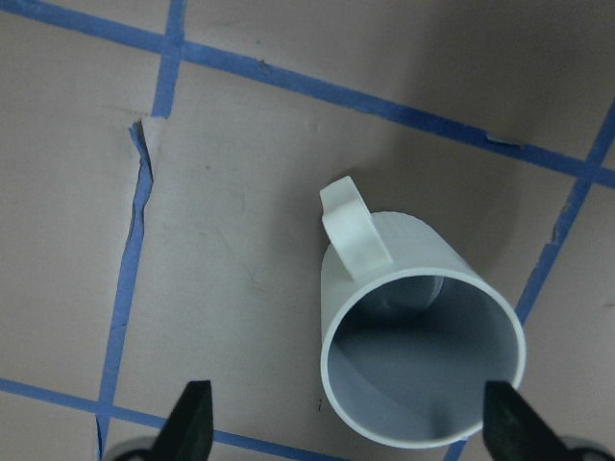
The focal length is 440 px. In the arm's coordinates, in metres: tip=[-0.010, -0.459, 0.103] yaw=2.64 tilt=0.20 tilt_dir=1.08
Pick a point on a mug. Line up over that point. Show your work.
Mug: pixel (417, 330)
Where the gripper would land: (330, 272)
Offset right in the image ≈ 0.050 m
Offset up in the image ≈ -0.031 m
Image right, in the arm's axes = (cos(yaw), sin(yaw)) = (cos(2.64), sin(2.64)) = (-0.877, 0.481)
Image up, in the arm's axes = (-sin(yaw), cos(yaw)) = (-0.481, -0.877)
Move = offset right · image right + offset up · image up = 0.050 · (-0.877, 0.481) + (-0.031) · (-0.481, -0.877) = (-0.029, 0.051) m
Target = tip + move = (-0.010, -0.459) + (-0.029, 0.051) = (-0.039, -0.408) m
Distance to move = √((-0.029)² + 0.051²) = 0.059 m
Lined up to begin with (within 0.02 m)? 0.059 ≥ 0.02, so no
